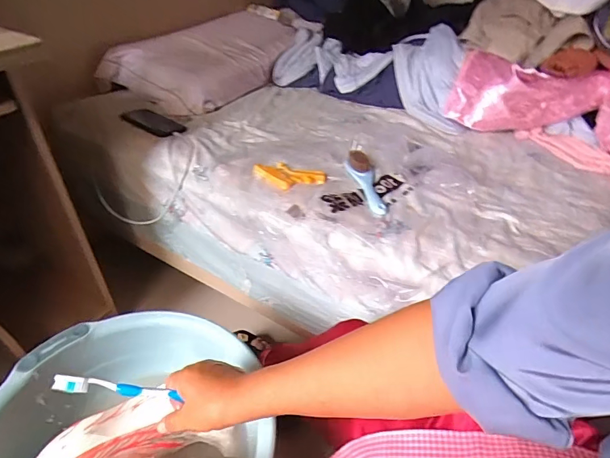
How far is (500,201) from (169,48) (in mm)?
935

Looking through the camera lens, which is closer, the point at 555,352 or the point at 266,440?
the point at 555,352

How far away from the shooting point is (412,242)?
69.7cm

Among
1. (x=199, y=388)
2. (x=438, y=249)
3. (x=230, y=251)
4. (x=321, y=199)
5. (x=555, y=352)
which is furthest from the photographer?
(x=230, y=251)

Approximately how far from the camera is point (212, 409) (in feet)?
1.31

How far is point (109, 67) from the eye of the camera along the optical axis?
1.08m

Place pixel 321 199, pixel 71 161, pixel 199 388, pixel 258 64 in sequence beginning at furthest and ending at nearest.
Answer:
pixel 258 64, pixel 71 161, pixel 321 199, pixel 199 388

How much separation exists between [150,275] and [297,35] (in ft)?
2.74

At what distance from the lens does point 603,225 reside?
73.2cm

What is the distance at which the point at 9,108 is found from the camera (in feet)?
2.17

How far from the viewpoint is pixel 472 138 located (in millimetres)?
959

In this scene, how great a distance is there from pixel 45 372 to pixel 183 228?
44.1 centimetres

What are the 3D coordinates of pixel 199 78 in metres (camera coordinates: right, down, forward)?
(-0.264, -0.376, 1.004)

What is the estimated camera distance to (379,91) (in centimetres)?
110.4

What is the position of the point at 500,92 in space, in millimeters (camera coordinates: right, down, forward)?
(437, -304, 900)

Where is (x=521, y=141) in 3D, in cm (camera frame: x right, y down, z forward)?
(52.3, -21.2, 97.2)

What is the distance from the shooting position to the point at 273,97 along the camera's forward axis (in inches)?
44.69

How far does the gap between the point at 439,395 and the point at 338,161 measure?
660 millimetres

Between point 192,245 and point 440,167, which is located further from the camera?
point 192,245

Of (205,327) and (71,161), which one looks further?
(71,161)

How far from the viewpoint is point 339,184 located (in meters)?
0.82

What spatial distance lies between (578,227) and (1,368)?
1325 millimetres

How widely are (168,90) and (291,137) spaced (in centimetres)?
34.8
